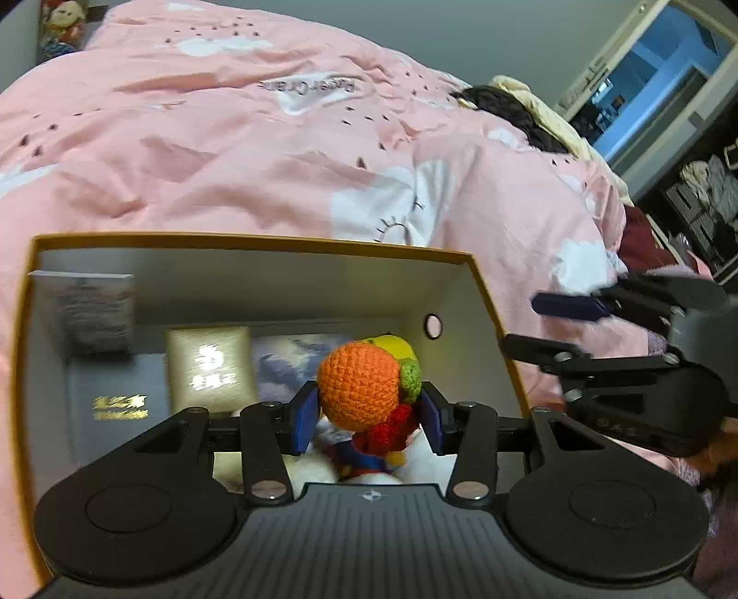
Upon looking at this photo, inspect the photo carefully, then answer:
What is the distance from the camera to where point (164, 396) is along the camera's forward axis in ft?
0.590

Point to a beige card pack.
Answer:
(210, 364)

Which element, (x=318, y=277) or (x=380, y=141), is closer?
(x=318, y=277)

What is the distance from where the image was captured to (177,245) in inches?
5.92

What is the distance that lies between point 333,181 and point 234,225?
4.46 inches

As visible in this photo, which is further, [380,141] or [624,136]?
[624,136]

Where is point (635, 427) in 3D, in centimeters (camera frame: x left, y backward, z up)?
(-11.9, -11.4, -5.4)

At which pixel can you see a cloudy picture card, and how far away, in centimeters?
(286,364), 24.3 centimeters

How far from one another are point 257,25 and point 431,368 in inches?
28.86

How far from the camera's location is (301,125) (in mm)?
360

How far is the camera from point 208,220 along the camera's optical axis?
26.7cm

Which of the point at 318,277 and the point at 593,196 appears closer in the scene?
the point at 318,277

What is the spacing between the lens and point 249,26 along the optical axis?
1.636 ft

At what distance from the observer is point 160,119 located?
257 millimetres

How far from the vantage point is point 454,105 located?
76.4 centimetres

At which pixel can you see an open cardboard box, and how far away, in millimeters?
(249, 241), 167 millimeters

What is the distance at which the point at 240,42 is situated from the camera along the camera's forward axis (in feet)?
1.496

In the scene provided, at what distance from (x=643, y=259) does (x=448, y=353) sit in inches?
21.66

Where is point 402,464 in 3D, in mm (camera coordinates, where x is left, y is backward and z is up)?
(-22, -213, -104)

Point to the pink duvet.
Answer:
(277, 152)

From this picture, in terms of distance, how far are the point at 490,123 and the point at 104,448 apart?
865 millimetres
